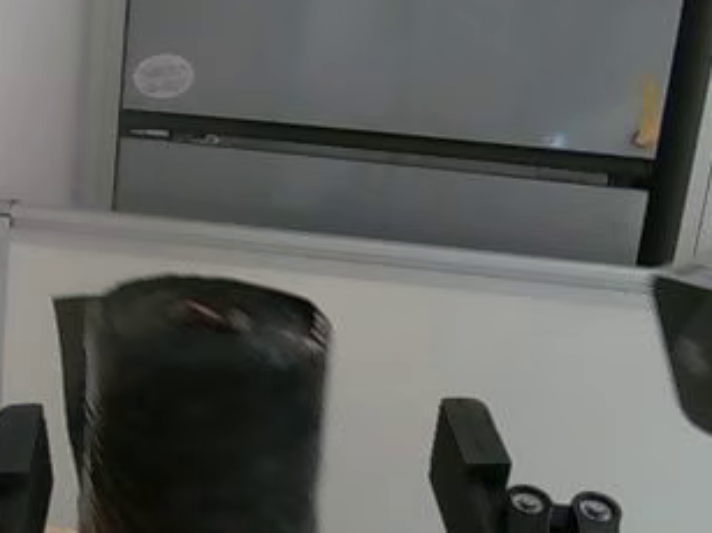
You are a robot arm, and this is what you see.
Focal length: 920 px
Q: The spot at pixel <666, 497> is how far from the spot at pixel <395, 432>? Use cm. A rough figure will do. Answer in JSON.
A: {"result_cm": 23}
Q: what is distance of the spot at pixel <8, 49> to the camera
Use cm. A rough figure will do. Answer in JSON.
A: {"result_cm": 77}
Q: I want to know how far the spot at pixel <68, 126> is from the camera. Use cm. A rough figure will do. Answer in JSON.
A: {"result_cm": 93}
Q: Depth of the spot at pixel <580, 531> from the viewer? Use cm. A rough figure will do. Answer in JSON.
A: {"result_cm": 15}
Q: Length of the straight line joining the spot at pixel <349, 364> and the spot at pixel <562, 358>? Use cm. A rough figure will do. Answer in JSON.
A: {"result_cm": 17}
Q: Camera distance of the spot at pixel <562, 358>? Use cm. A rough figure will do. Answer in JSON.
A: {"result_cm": 77}
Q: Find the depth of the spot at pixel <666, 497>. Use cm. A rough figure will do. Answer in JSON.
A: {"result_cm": 79}
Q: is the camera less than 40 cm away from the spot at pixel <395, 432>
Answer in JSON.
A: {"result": false}
